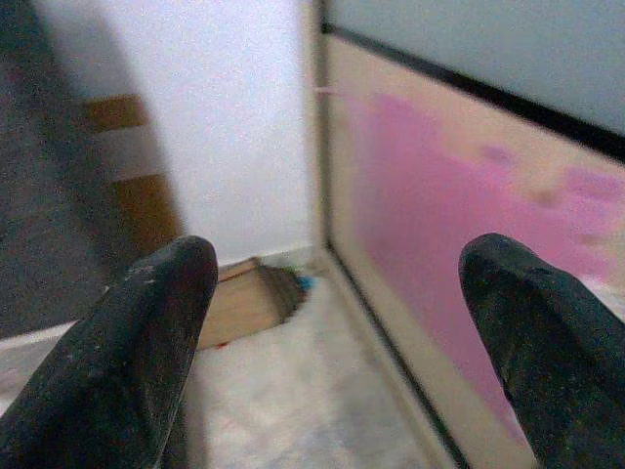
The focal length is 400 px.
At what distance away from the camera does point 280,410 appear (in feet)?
2.995

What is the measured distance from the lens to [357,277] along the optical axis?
0.977m

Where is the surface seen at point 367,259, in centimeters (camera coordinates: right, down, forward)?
(11.6, 5.2, 88.7)

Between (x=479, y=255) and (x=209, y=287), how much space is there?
0.215 feet

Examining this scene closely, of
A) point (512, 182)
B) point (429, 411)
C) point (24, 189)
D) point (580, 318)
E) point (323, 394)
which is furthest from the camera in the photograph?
point (323, 394)

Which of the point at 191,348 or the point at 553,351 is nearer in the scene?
the point at 553,351

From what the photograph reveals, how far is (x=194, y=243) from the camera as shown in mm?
94

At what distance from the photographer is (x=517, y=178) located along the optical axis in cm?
40.2

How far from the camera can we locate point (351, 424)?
0.886 meters

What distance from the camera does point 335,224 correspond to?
105.4 cm

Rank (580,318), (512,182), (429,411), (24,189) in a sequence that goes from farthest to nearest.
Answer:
(429,411), (24,189), (512,182), (580,318)

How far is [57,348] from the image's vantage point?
6.1cm

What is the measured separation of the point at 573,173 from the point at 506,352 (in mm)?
329

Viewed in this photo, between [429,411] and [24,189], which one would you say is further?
[429,411]

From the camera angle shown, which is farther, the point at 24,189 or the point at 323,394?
the point at 323,394

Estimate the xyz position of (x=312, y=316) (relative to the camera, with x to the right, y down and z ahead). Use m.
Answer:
(-0.010, 0.227, 1.130)

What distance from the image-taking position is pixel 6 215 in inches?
19.74

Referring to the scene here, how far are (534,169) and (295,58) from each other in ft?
2.183

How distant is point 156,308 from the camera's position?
6.7cm

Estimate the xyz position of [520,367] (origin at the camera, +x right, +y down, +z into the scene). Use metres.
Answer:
(0.038, 0.025, 0.074)

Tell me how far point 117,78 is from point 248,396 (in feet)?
2.485

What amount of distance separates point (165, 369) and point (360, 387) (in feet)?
3.124

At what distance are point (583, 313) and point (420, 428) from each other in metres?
0.851
